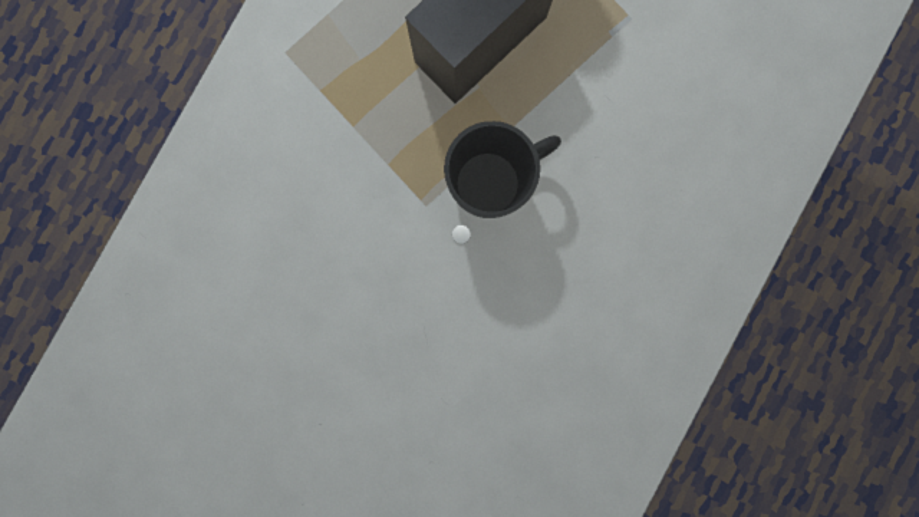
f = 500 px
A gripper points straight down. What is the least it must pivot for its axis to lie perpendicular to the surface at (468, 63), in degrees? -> Approximately 89°.
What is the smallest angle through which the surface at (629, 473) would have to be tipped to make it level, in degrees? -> Approximately 0°.
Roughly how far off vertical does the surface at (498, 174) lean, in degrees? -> Approximately 90°.
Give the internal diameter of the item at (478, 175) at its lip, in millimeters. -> Approximately 74mm.
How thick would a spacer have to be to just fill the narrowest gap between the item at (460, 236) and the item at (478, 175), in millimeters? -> Approximately 14mm.
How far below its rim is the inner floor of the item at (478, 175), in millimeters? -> Approximately 70mm.
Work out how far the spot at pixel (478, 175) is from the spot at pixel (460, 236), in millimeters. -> Approximately 62mm.
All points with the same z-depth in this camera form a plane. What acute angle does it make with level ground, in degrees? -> Approximately 2°.
